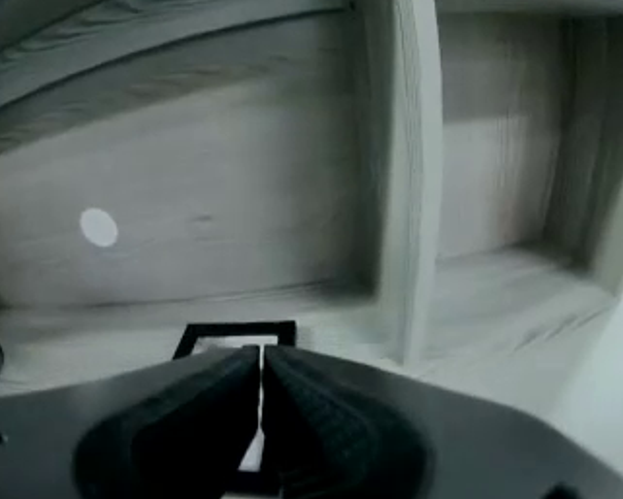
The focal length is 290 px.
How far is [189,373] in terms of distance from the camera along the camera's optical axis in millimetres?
85

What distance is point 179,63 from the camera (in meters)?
0.20

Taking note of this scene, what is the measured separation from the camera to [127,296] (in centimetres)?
32.8

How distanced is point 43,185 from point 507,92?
515 millimetres

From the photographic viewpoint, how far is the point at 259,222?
0.972ft

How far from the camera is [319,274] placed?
0.34 m

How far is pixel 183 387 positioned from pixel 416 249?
0.15 meters

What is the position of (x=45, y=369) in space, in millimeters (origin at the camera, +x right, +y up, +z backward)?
(-282, -147, -239)

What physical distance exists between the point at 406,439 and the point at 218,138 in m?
0.26

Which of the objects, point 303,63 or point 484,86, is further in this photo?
point 484,86

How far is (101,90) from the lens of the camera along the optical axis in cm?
20.4

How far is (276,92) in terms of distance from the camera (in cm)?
23.2

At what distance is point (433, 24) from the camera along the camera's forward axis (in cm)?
10.9

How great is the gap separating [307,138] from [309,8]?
4.44 inches

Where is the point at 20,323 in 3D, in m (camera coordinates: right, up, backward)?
(-0.406, -0.125, -0.299)

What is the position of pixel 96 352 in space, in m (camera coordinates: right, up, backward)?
(-0.228, -0.122, -0.265)

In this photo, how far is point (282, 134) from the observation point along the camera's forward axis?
0.25m

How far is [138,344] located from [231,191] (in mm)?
192

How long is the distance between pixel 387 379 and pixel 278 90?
233mm

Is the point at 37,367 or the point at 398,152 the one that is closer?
the point at 398,152
